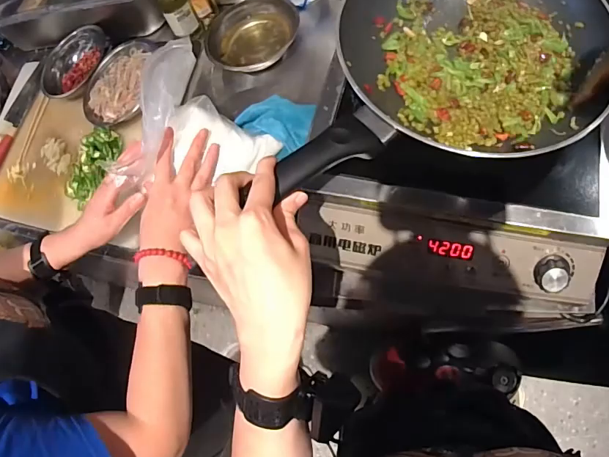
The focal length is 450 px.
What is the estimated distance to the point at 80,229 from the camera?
55.3 cm

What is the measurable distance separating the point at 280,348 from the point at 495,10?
44.5 cm

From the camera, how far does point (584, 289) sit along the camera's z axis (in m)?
0.426

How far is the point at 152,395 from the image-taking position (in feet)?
1.377

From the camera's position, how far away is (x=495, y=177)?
436 mm

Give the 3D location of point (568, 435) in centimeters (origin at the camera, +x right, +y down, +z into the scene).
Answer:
(78.4, 68.9, 112.9)

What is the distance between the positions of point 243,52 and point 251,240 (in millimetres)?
509

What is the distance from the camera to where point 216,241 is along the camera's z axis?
31.3 centimetres

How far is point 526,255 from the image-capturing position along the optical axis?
43.8 cm

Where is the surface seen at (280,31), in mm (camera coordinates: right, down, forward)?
(-48, -319, 686)

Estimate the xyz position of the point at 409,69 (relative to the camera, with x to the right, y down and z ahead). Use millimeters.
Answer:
(113, -175, 463)

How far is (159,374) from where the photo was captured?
0.431m

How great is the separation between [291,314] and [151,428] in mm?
223

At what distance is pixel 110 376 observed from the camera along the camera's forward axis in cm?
44.3

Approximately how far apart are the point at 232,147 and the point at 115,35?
0.460 meters

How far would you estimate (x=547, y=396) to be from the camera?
118.6 cm

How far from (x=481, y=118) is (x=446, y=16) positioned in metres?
0.155
